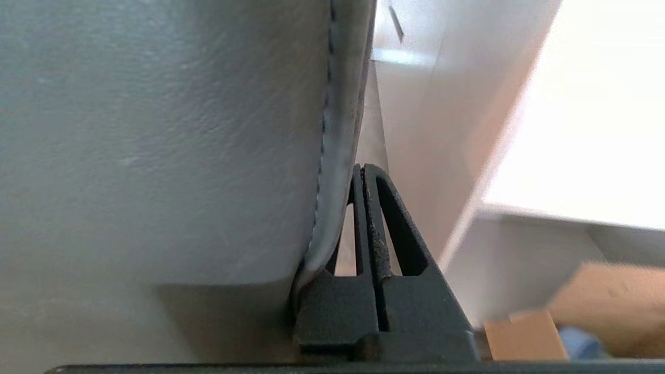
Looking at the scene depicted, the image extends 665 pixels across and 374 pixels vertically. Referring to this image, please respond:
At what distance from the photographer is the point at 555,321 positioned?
625 millimetres

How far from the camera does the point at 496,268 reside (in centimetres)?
81.9

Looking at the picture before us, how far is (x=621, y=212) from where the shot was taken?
49.3cm

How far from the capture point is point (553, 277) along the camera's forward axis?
31.56 inches

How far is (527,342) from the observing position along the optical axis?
24.79 inches

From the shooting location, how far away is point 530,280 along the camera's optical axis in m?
0.793

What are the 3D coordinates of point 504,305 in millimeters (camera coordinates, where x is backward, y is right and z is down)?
(-747, 375, 263)

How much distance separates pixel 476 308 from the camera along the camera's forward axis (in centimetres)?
73.4

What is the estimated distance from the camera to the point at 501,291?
2.553 feet

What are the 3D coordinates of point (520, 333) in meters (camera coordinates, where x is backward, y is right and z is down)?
(-0.644, 0.354, 0.281)

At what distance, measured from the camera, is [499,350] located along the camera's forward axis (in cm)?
64.5
